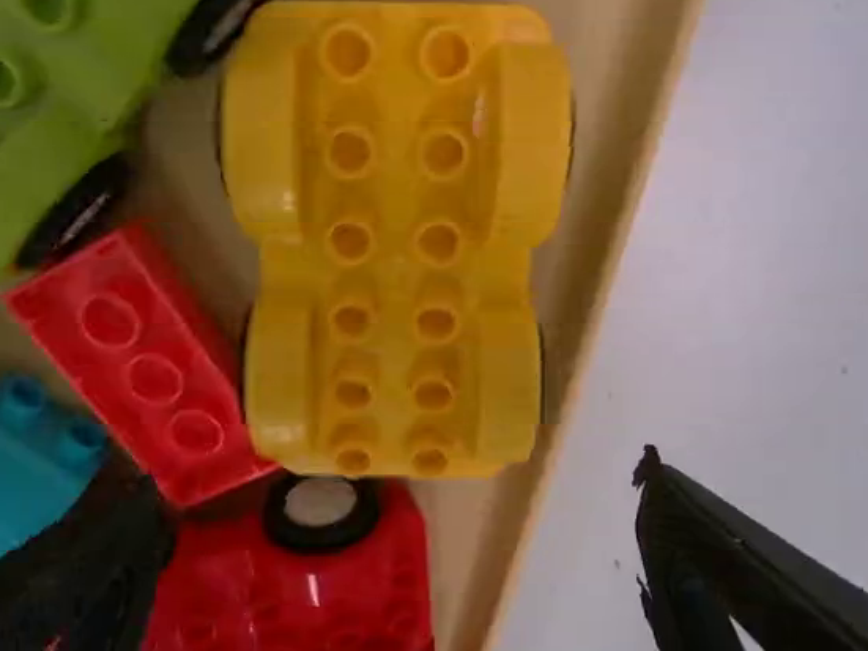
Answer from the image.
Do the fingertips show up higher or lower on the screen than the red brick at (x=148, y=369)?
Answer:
lower
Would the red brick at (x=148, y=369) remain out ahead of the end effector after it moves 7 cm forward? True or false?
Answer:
false
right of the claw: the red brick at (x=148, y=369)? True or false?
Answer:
false
